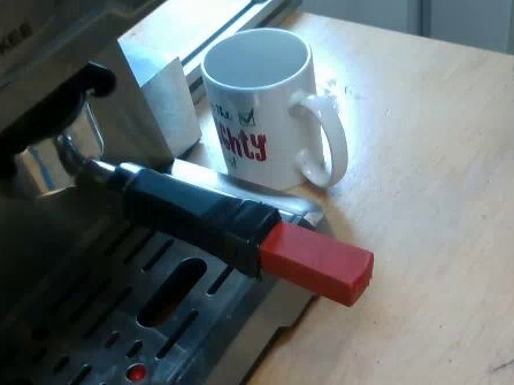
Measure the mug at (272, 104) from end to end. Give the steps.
Physical size ~ 11.9 cm
Edge pixels: (253, 30), (294, 185)
Size in pixels = sqrt((294 - 253)**2 + (185 - 30)**2) = 160 px
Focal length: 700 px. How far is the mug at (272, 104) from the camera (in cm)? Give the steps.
Distance = focal length * physical size / size in pixels = 700 * 11.9 / 160 = 52.1 cm
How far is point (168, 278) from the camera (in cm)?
41.8
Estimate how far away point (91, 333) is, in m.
0.394
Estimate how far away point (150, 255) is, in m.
0.430
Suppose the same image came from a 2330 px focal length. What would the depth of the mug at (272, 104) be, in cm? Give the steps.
Distance = focal length * physical size / size in pixels = 2330 * 11.9 / 160 = 173.3 cm
